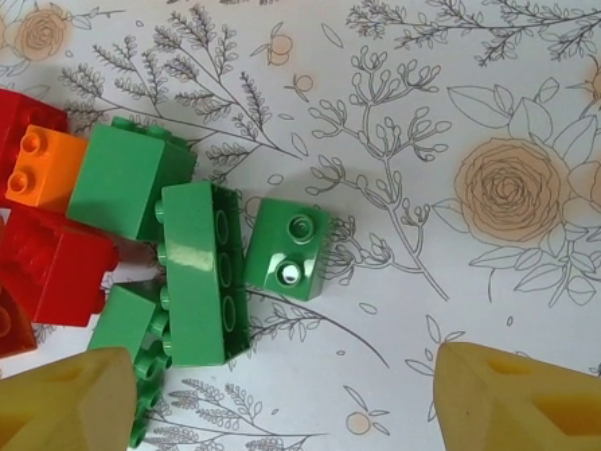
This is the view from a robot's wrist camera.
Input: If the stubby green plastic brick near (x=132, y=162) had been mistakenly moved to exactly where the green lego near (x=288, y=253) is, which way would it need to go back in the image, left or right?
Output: left
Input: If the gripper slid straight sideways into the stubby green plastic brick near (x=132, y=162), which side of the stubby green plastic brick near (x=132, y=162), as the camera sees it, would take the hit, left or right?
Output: right
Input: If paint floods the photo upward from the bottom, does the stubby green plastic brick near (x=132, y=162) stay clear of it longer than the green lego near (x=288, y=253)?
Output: yes
